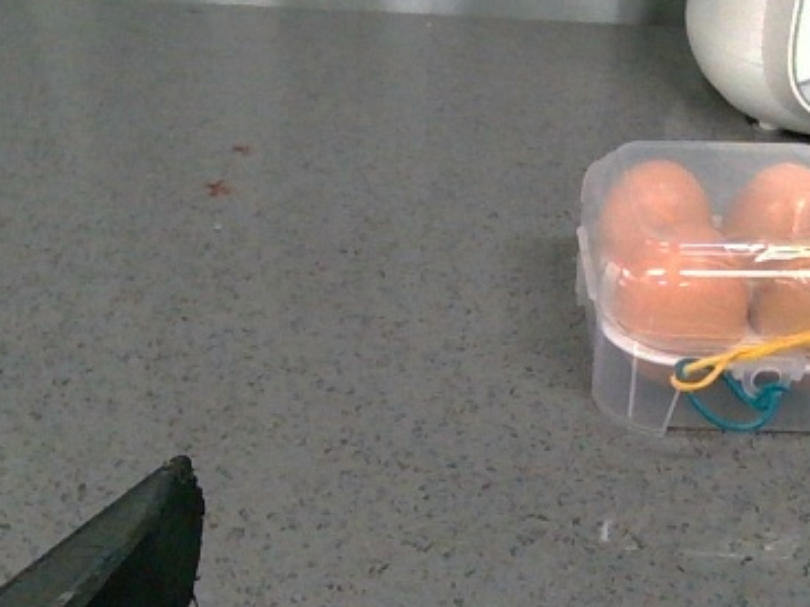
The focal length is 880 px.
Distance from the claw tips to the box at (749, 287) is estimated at 0.18 m.
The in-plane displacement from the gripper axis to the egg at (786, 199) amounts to 0.10 m to the right and 0.05 m down.
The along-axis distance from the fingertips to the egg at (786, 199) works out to 0.21 m.
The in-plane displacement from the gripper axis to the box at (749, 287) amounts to 0.07 m to the right and 0.06 m down.
